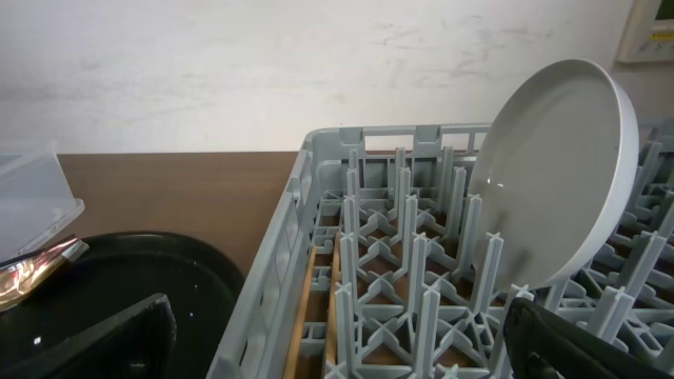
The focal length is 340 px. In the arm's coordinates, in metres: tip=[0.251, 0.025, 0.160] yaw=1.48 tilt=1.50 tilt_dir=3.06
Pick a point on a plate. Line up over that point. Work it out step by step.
Plate: at (557, 167)
Spot straight below the gripper: below the picture
Error right in the picture ~ 0.173 m
Error up in the picture ~ 0.178 m
Picture right, in the arm's axes = (cos(yaw), sin(yaw)) = (cos(1.48), sin(1.48)) = (0.091, 0.996)
Picture up, in the arm's axes = (-sin(yaw), cos(yaw)) = (-0.996, 0.091)
Move = error right * picture right + error up * picture up = 0.173 * (0.091, 0.996) + 0.178 * (-0.996, 0.091) = (-0.162, 0.189) m
Goal = tip + move = (0.251, 0.025) + (-0.162, 0.189) = (0.089, 0.214) m
Length of the move = sqrt((-0.162)**2 + 0.189**2) = 0.249 m
Lined up before the move (within 0.02 m)? 0.249 >= 0.02, so no
